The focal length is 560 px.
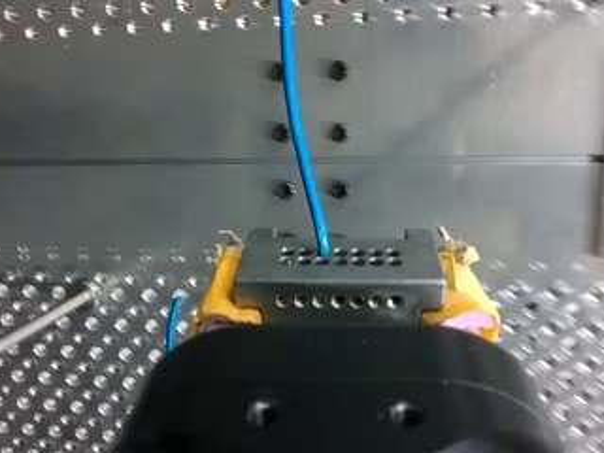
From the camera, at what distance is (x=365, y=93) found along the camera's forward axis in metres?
0.29

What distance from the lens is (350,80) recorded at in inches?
11.25

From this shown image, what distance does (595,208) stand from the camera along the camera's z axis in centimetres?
27.4

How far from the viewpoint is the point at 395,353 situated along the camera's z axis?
0.08m

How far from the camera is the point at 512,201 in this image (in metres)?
0.28

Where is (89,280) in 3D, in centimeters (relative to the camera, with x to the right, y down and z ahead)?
(-12.9, 3.3, 35.4)

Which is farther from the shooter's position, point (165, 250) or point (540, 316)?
point (165, 250)

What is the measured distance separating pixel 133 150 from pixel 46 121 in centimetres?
5.3

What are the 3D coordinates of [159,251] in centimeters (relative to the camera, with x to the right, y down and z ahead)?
(-8.3, 1.5, 33.8)

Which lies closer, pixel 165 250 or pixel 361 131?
pixel 361 131

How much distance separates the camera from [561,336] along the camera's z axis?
0.30 metres

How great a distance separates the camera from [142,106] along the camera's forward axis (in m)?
0.32

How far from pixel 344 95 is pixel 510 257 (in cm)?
12.1

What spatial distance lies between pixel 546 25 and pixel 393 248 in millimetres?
191

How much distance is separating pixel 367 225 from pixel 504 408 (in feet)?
0.77

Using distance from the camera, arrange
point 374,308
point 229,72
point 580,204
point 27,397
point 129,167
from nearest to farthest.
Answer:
point 374,308 → point 580,204 → point 229,72 → point 129,167 → point 27,397

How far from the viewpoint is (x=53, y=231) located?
0.35 m
